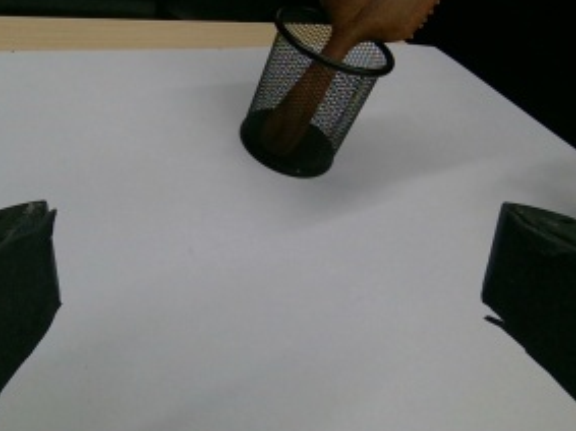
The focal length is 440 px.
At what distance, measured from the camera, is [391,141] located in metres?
0.45

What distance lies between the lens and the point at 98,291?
0.735 ft

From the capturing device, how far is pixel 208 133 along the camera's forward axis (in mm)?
353

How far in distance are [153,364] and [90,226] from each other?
93mm

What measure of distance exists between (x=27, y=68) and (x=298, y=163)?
226mm

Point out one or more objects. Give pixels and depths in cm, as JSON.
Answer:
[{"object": "cup", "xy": [314, 100], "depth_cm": 30.9}]

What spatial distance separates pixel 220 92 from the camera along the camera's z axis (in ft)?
1.32

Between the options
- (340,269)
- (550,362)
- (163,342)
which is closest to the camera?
(550,362)

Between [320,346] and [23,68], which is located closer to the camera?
[320,346]

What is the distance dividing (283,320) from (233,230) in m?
0.07

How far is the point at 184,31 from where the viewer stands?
50.2 centimetres

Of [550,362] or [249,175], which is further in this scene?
[249,175]

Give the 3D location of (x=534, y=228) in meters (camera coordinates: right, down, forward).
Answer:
(0.044, 0.002, 0.085)

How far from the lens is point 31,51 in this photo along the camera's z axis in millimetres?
345

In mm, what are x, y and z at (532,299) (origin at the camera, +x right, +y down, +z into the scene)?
(44, 15, 85)

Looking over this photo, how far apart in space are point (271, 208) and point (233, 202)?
2.9 cm

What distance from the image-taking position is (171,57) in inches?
16.28

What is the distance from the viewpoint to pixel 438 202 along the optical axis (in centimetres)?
40.5
